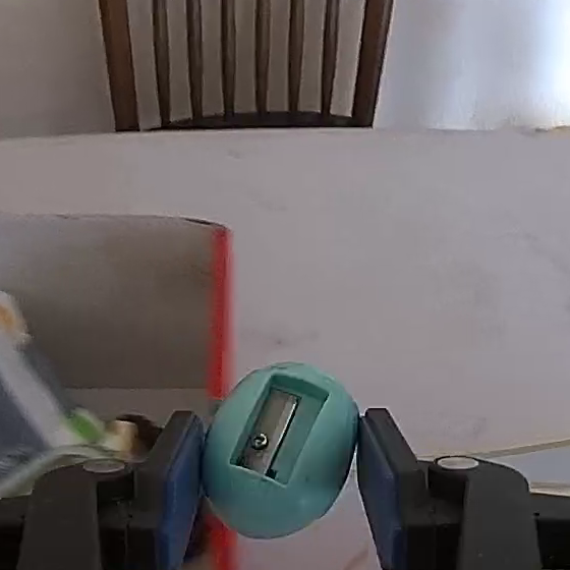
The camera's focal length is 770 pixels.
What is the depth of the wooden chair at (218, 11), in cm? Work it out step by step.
Real span ≈ 43.5 cm
Endpoints: (100, 14), (392, 9)
Span in the image = sqrt((392 - 100)^2 + (14 - 9)^2) = 292 px
Distance = focal length * real span / span in the image = 770 * 43.5 / 292 = 114.7 cm
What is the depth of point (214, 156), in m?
0.553
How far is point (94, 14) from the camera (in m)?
1.159
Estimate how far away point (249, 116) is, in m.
1.214
